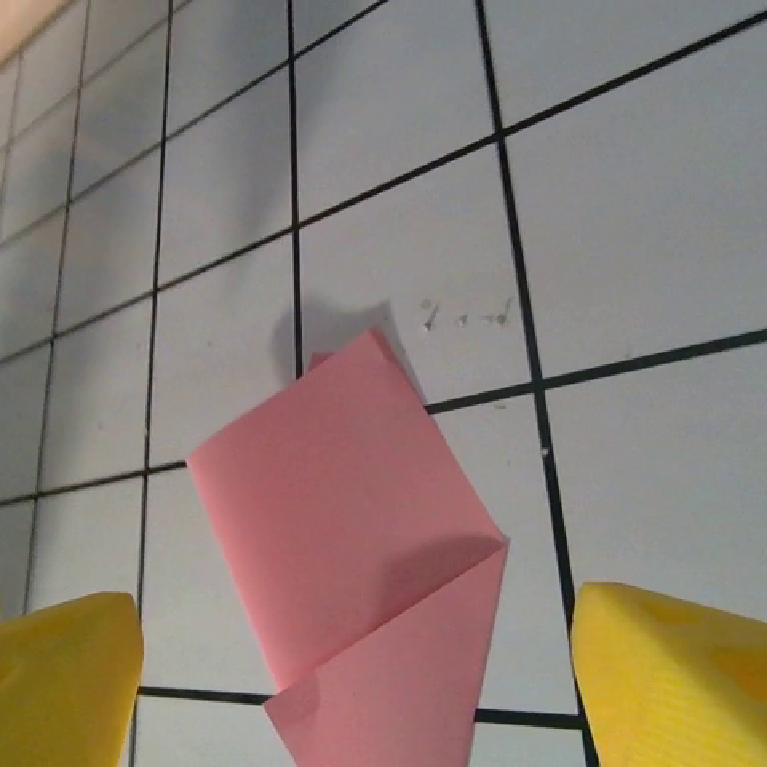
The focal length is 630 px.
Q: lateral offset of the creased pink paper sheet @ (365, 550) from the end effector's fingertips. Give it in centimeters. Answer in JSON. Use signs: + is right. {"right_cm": 0.7}
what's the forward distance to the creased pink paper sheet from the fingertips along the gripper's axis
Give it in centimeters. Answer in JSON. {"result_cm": 11.3}
